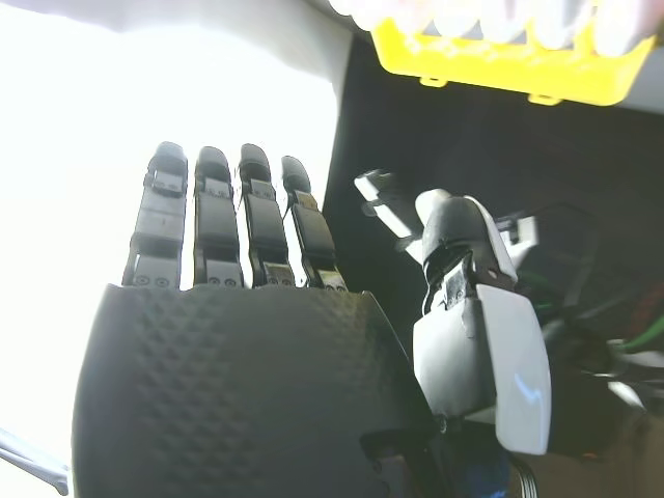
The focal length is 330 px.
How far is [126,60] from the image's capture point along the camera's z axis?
0.310 m

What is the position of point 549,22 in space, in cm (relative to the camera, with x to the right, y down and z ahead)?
(15.2, -16.8, 22.3)

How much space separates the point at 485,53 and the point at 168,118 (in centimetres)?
34.5

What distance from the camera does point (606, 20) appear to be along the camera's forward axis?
0.710 ft

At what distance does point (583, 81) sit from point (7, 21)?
519 mm

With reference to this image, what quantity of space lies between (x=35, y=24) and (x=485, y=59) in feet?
1.391

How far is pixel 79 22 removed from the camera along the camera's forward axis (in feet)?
0.923

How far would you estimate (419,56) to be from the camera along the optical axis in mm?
376

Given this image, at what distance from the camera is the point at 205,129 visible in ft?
1.236

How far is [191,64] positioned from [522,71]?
353 millimetres

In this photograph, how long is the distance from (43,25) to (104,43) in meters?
0.046

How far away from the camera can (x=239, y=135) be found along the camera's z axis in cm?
40.9

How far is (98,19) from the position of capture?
0.950ft

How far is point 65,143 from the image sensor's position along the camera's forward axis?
0.950ft

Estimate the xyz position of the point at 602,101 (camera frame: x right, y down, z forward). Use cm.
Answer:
(26.8, -15.8, 31.6)

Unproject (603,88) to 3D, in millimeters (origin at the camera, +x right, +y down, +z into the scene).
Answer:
(265, -168, 311)

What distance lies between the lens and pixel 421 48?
1.213 ft
